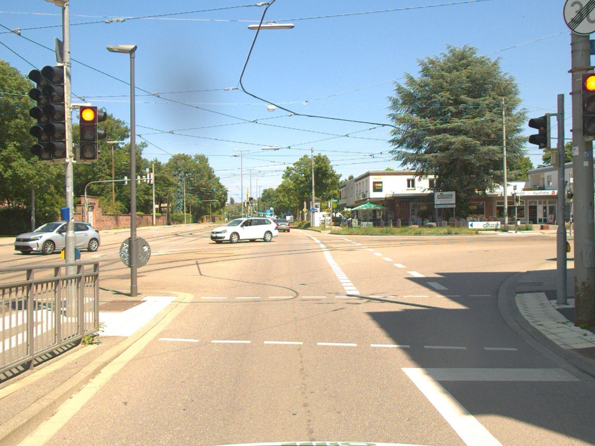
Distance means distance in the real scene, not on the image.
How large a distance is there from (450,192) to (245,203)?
21.9 m

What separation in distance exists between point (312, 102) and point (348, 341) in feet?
104

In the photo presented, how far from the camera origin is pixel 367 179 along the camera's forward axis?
7810cm

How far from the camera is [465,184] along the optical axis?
6410 centimetres

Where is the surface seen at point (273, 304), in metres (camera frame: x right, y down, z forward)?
(-0.44, 1.40, 10.86)

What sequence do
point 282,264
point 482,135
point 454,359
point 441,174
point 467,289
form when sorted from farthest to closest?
point 441,174 → point 482,135 → point 282,264 → point 467,289 → point 454,359

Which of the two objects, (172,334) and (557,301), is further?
(557,301)

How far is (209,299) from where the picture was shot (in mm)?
11511

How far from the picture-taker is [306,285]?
44.5 feet

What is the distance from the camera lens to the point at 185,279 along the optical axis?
15188mm

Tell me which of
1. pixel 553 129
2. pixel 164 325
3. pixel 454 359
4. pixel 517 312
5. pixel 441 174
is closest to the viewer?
pixel 454 359

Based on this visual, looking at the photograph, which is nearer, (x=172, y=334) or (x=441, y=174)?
(x=172, y=334)

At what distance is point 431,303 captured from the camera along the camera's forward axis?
1092 centimetres

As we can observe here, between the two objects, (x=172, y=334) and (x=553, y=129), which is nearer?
(x=172, y=334)

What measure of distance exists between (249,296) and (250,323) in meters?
2.78

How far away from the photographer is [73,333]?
22.7 feet

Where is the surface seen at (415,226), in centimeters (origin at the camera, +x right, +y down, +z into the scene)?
(1176, 32, 6002)

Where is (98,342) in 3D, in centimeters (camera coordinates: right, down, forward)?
(-243, 139, 733)

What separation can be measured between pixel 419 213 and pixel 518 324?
202ft

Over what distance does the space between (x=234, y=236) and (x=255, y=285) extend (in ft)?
72.7

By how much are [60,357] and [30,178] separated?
45.8 meters

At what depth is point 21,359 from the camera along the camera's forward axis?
578cm

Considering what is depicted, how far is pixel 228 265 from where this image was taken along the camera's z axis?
19264 millimetres
